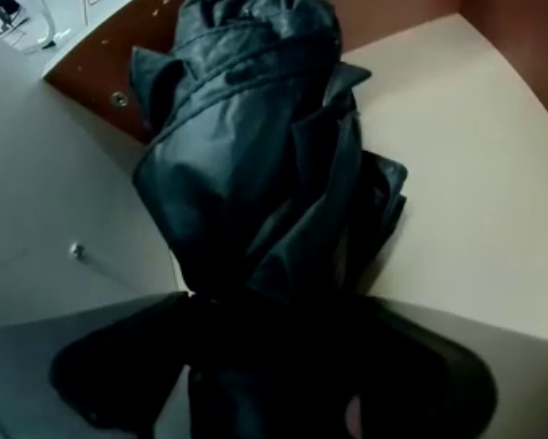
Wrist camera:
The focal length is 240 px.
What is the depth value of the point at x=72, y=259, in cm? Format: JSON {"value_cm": 9.0}
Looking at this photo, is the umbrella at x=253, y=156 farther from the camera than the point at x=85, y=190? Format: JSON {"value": false}
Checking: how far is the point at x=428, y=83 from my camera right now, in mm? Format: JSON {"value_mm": 120}
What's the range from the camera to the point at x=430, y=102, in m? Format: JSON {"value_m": 0.119}
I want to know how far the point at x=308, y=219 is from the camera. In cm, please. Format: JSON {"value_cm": 8.1}
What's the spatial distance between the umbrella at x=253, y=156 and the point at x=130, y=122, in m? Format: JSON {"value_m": 0.114}
